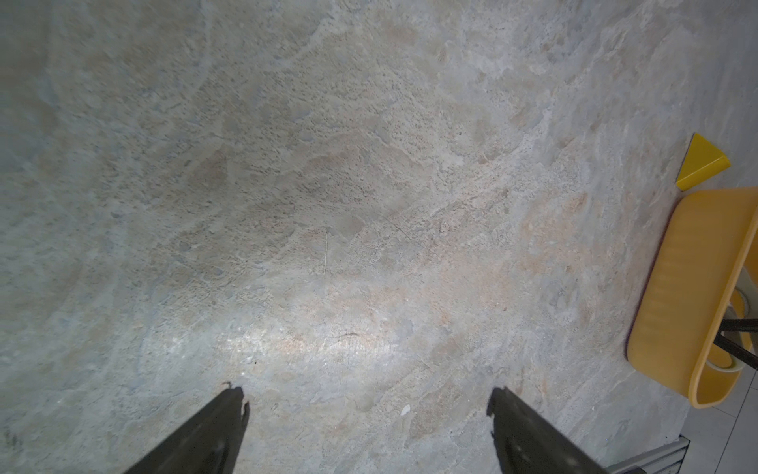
What's the spacing between the jaw tips and the box at 672,296 in meters? Just the number.
0.412
